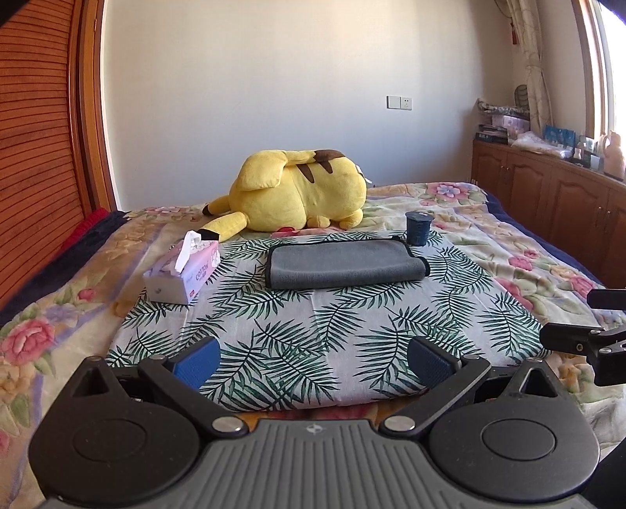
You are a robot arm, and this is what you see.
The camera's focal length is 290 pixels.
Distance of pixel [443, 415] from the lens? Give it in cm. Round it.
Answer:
6 centimeters
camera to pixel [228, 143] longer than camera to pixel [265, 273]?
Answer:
Yes
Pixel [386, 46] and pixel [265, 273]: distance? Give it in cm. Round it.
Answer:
171 centimeters
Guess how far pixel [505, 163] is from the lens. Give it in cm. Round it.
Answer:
140 centimeters
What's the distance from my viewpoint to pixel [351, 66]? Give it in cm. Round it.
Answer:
142 centimeters
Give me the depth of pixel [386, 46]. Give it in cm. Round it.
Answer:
136 centimeters
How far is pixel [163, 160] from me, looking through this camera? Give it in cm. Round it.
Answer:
157 centimeters
